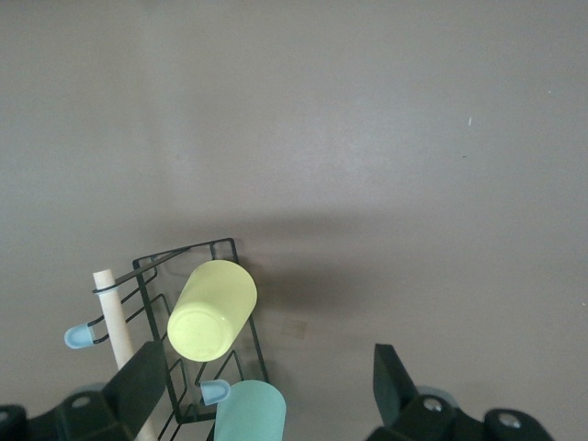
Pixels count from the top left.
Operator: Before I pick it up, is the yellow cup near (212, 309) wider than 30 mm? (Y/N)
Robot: Y
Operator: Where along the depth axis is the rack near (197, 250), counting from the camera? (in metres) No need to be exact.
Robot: 0.45 m
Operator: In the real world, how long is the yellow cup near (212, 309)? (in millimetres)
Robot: 105 mm
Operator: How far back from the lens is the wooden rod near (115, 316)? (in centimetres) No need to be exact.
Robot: 28 cm
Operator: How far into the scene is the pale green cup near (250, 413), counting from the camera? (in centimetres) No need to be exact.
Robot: 34 cm
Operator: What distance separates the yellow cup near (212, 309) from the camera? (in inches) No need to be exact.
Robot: 12 in
